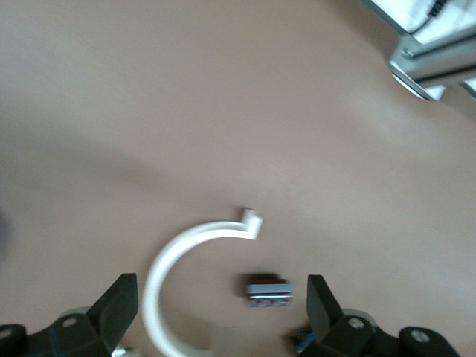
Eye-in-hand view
the capacitor seen at (267, 291) offset from the gripper tips along pointing direction: 14.0 centimeters
required lateral move for the capacitor seen at (267, 291): Right
vertical aim offset for the capacitor seen at (267, 291), gripper frame: 6.8 centimeters down
